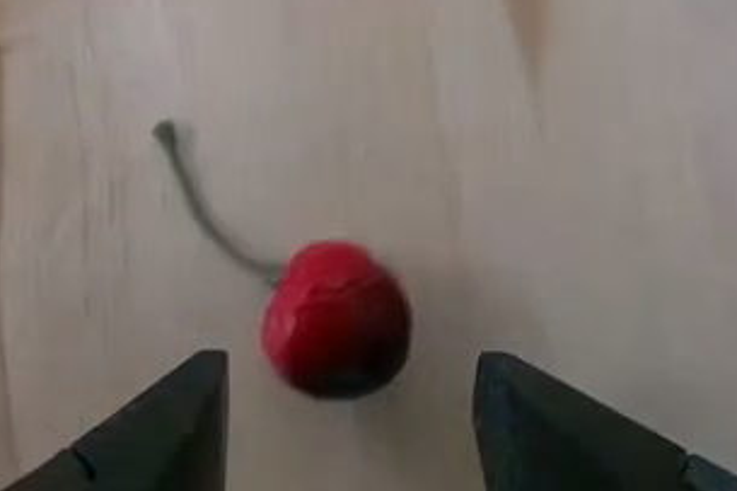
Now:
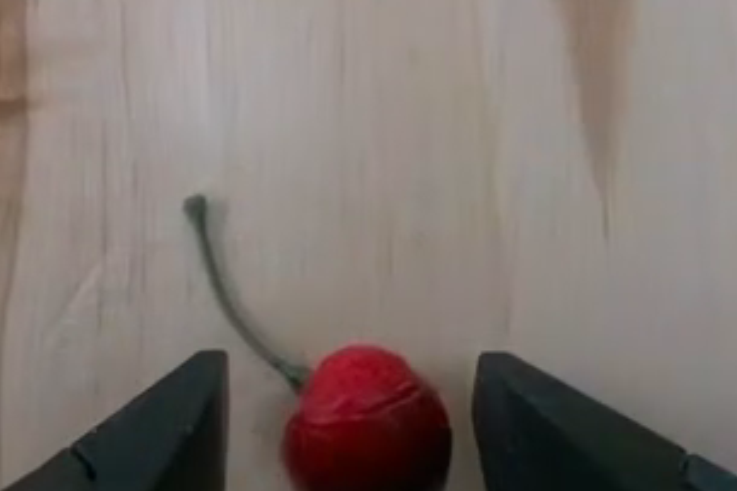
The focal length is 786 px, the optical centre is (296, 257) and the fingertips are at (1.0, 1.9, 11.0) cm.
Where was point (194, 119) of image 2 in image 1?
[155, 51]
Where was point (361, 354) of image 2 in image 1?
[327, 248]
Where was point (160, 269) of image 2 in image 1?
[137, 189]
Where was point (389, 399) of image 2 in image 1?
[353, 281]
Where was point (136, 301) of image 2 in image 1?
[118, 220]
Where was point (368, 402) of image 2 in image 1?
[334, 285]
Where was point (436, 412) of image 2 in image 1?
[395, 294]
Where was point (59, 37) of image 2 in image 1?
out of view
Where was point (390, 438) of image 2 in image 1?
[355, 318]
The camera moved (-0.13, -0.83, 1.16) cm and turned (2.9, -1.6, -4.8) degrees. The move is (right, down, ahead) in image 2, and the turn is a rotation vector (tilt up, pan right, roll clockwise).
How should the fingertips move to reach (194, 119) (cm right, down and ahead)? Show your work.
In image 1: (155, 51)
Lens distortion: small
Without the rotation = (155, 51) rotated by (-2.9, 1.6, 4.8) degrees = (195, 84)
Parallax in y = 84 − 119 = -35 px
Pixels from centre = 84 − 257 = -173 px
Depth = (focal length × move down − pixels from centre × move ahead) / parallax = (786 × (-0.83) − (-173) × 1.16) / (-35) = (-652.38 − (-200.68)) / (-35) = -451.7 / (-35) = 12.9 cm
Right of the camera = (x − centre x) × depth / focal length = (194 − 296) × 12.9 / 786 = -1.7 cm
Down from the camera = (y − centre y) × depth / focal length = (119 − 257) × 12.9 / 786 = -2.3 cm
From the fingertips = (right, down, depth) − fingertips = (-1.7, -2.3, 12.9) − (1.0, 1.9, 11.0) = (-2.7, -4.2, 1.9) cm
Between the fingers? no
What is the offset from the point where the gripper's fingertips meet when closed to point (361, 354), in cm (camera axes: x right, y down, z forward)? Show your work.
In image 1: (327, 248)
Lens distortion: small
Without the rotation = (327, 248) rotated by (-2.9, 1.6, 4.8) degrees = (348, 291)
Parallax in y = 291 − 354 = -63 px
Pixels from centre = 291 − 257 = 34 px
Depth = (focal length × move down − pixels from centre × move ahead) / parallax = (786 × (-0.83) − 34 × 1.16) / (-63) = (-652.38 − 39.44) / (-63) = -691.82 / (-63) = 11.0 cm
Right of the camera = (x − centre x) × depth / focal length = (361 − 296) × 11.0 / 786 = 0.9 cm
Down from the camera = (y − centre y) × depth / focal length = (354 − 257) × 11.0 / 786 = 1.4 cm
From the fingertips = (right, down, depth) − fingertips = (0.9, 1.4, 11.0) − (1.0, 1.9, 11.0) = (-0.1, -0.5, 0.0) cm
Between the fingers? yes
